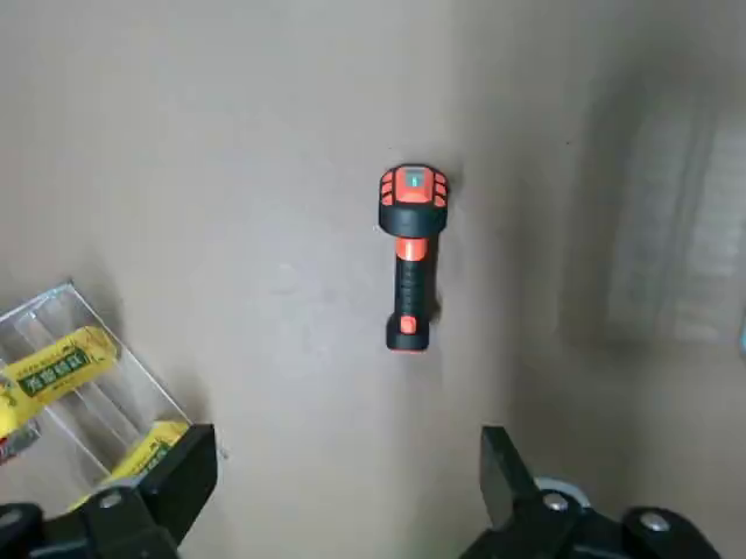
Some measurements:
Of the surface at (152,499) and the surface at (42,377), the surface at (152,499) is higher.
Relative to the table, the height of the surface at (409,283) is 6.8 centimetres.
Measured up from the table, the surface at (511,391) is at 0.0 centimetres.
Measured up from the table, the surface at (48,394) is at 11.9 centimetres.
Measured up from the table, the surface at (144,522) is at 44.5 centimetres.
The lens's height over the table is 52.4 centimetres.
